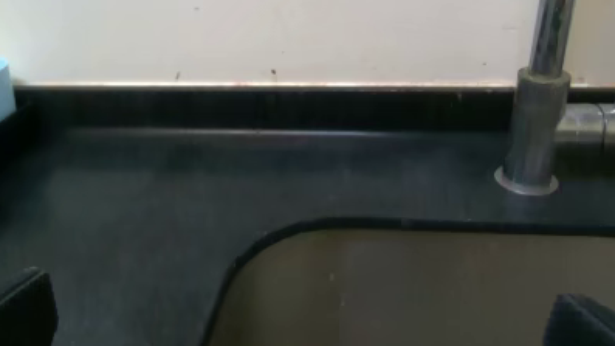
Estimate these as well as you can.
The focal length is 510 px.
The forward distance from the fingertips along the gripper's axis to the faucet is 27.1 cm.
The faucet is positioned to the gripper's right.
